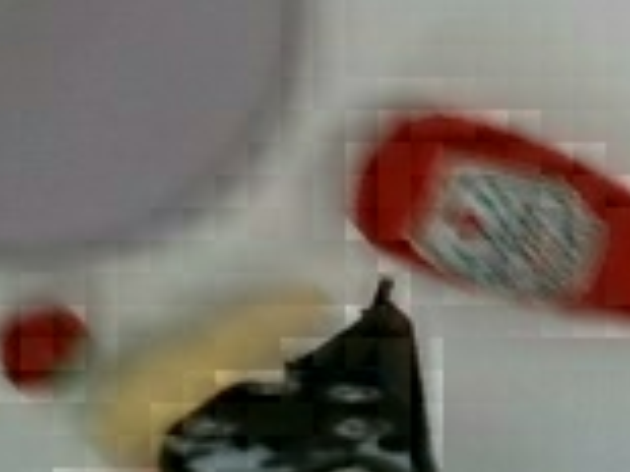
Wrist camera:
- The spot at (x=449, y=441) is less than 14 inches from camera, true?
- no
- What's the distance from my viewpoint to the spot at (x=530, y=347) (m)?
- I'd say 0.576 meters.
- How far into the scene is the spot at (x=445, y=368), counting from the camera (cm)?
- It's 57.8 centimeters away.
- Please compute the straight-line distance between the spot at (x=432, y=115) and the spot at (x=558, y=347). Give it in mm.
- 121 millimeters or so.
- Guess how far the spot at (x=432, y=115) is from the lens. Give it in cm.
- 56.4 centimeters from the camera.
